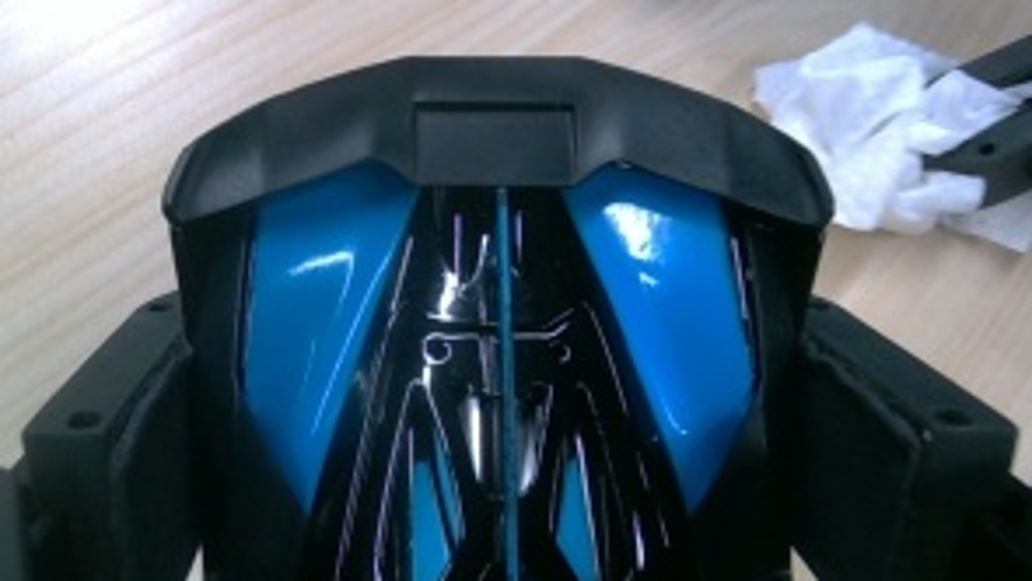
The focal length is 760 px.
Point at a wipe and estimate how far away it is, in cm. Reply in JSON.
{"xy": [876, 99], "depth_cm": 17.9}
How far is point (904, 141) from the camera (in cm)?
17.4
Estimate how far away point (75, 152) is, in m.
0.19
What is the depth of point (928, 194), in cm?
17.4
